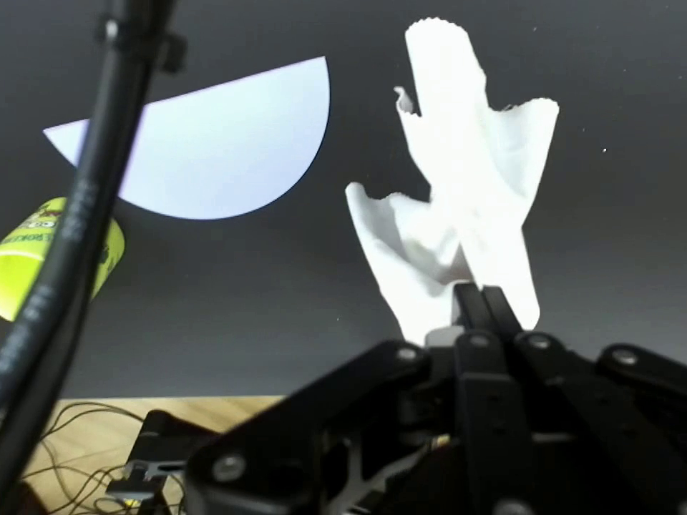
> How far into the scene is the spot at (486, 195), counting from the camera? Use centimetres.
approx. 17.8 centimetres
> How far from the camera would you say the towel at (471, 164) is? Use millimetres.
approx. 181 millimetres
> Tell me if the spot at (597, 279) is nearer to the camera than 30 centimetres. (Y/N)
N
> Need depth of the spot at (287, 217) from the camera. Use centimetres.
approx. 52.5 centimetres
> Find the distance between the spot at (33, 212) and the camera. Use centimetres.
approx. 53.8 centimetres
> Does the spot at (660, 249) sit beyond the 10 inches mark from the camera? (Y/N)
Y
